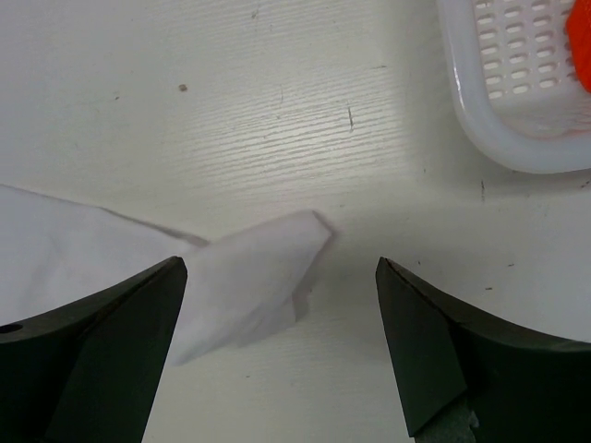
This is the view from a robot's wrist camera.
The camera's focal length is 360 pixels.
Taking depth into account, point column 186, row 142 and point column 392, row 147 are 0.15 metres apart.
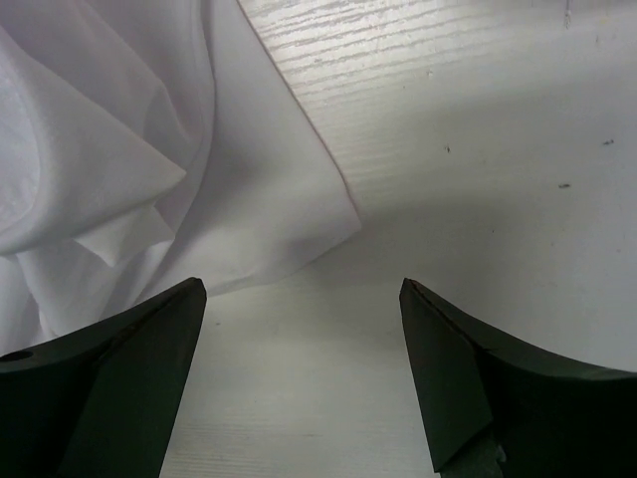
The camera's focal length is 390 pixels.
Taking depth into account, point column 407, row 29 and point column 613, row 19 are 0.07 metres apart.
